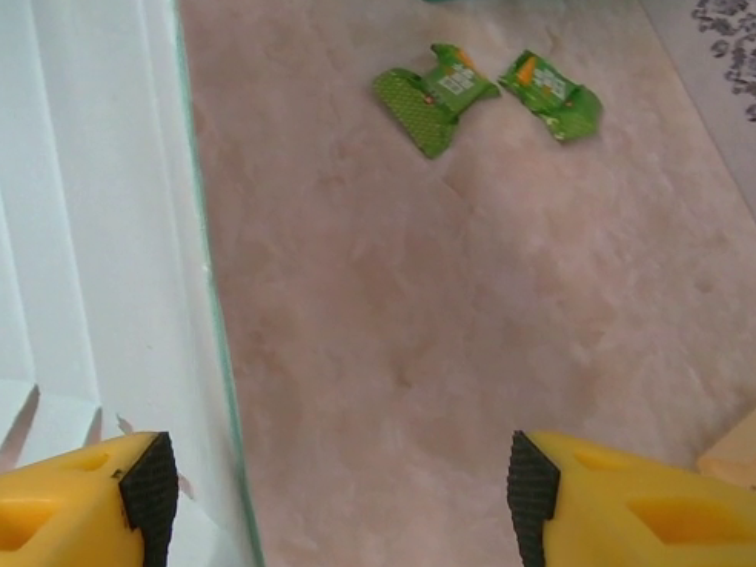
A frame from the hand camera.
Which direction, right or left, gets the green packet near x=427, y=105 over to the paper box near x=28, y=258? Answer in JSON.
=> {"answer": "left"}
Which vertical direction in the frame gets the paper box near x=28, y=258 over to the green packet? Answer in JSON.
=> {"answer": "up"}
If the green packet stays put, does the paper box near x=28, y=258 need a nudge closer to the camera or farther from the camera to meet it? Answer in JSON.
=> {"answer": "farther"}
